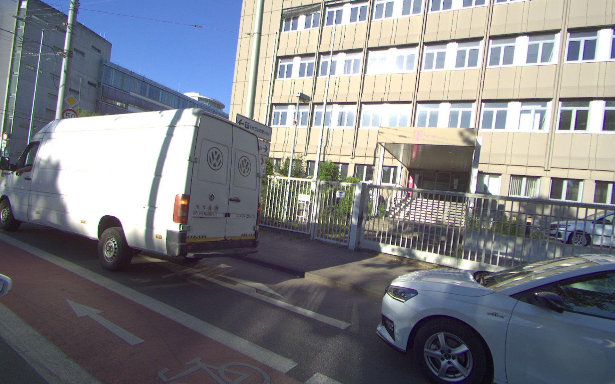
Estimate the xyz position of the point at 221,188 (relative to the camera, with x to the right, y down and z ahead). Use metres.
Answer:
(-1.39, -0.19, 5.02)

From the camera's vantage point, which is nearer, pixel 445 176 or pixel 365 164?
pixel 445 176

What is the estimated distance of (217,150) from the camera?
16.3ft

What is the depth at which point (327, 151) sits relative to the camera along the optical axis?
94.8ft

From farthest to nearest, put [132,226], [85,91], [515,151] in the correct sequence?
[85,91] > [515,151] > [132,226]

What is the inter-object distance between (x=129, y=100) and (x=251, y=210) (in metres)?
70.9

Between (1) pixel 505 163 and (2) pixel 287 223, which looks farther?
(1) pixel 505 163

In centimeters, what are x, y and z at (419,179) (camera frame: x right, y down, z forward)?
(907, -170, 2587)

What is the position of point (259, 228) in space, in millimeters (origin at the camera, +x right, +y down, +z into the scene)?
(-925, 511, 5916)

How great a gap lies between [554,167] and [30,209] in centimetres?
2711

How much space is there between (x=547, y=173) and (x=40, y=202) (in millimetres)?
26715

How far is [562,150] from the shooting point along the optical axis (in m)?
21.5

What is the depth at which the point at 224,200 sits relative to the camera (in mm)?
5089

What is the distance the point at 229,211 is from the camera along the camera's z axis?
521cm

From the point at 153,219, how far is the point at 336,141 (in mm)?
25230

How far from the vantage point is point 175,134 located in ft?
15.2

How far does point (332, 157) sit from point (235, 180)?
23913mm

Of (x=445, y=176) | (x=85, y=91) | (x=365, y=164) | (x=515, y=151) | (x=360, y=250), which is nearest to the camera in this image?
(x=360, y=250)

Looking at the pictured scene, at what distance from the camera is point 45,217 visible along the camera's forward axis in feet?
19.9

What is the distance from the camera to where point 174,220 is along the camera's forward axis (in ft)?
14.5

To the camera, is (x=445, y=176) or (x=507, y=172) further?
(x=445, y=176)

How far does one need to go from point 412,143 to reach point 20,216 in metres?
15.2

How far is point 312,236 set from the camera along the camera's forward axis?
34.6ft
